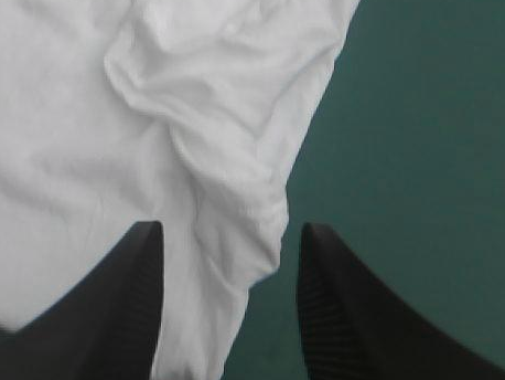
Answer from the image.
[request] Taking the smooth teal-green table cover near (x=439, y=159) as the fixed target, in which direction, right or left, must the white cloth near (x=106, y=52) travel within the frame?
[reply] right
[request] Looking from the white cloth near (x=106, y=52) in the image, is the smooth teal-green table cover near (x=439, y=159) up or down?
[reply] down
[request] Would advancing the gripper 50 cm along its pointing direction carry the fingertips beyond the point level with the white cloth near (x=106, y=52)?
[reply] yes
